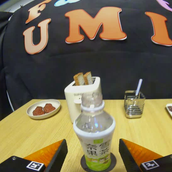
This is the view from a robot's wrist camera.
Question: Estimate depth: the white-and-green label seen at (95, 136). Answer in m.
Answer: The depth is 0.102 meters.

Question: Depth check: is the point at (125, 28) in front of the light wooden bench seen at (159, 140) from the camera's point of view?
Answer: no

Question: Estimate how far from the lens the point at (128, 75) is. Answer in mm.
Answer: I'd estimate 535 millimeters.

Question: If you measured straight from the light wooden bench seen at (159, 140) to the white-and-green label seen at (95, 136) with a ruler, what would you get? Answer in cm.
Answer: About 28.1 centimeters, straight-line.

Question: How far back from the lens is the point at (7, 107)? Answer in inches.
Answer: Estimated at 33.6 inches.

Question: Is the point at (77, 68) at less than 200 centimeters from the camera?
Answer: yes

